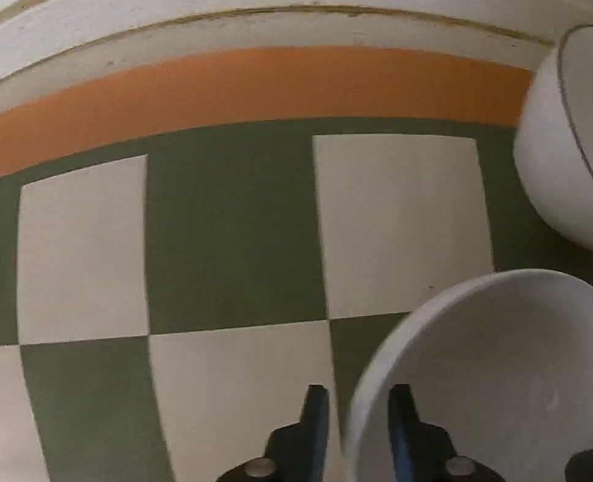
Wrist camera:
Point x=150, y=294 has a depth from the camera of 146 mm.
Looking through the camera, point x=315, y=227 is about 152 mm away.
Point x=195, y=276 lies at roughly 148 mm from the camera.
Between point x=65, y=189 and point x=195, y=276, the distance is 81 mm.
In camera coordinates, point x=457, y=155 has a depth of 158 mm.
